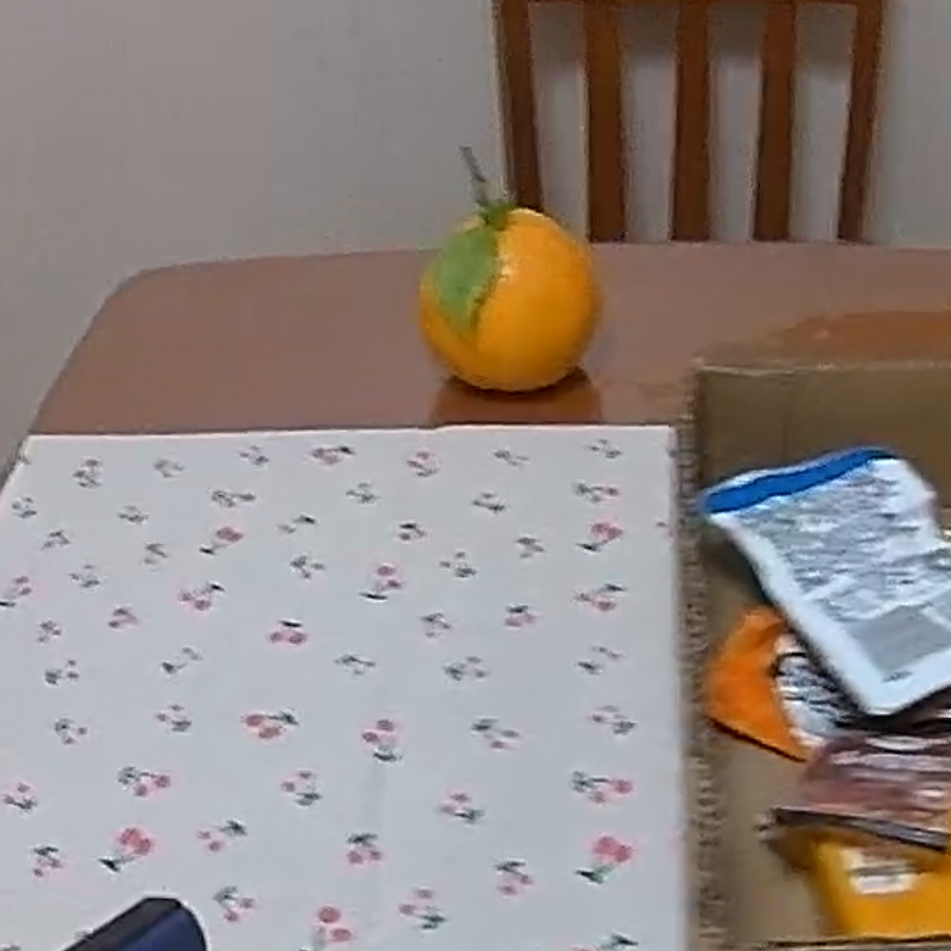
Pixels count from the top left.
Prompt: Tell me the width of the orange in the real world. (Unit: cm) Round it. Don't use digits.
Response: eight centimetres

